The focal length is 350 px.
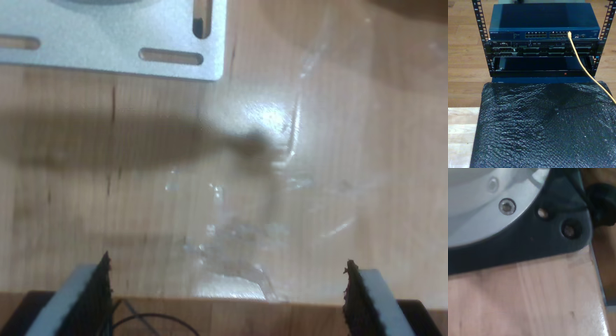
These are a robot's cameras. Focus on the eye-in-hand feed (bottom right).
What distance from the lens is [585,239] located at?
0.18 m

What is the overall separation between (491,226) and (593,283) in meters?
0.06

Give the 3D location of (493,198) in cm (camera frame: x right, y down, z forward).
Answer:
(-1.5, -2.0, 13.2)

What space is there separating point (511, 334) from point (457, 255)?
4.9cm

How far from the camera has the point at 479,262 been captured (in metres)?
0.16

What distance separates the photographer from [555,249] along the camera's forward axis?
0.593ft

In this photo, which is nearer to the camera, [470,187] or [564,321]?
[470,187]

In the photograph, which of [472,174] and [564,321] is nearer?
[472,174]

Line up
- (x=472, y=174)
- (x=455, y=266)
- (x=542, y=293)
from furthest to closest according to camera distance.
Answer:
(x=542, y=293), (x=455, y=266), (x=472, y=174)

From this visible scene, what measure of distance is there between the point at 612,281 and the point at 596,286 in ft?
2.98

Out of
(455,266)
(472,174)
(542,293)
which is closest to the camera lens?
(472,174)

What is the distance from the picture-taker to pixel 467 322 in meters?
0.17

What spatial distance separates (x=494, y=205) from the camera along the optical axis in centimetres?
14.4

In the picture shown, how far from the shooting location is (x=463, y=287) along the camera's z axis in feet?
0.57

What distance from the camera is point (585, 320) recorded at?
0.18 meters

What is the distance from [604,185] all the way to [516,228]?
5.3 centimetres

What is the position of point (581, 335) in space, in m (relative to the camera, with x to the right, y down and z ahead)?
(0.025, 0.043, 0.183)

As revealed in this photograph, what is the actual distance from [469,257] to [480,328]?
0.123ft

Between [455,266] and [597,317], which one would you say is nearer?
[455,266]

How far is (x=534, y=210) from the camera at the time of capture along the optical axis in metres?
0.17

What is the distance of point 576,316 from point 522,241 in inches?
1.90

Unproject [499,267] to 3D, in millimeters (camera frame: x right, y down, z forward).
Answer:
(-17, 8, 180)

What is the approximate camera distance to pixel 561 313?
7.18 inches
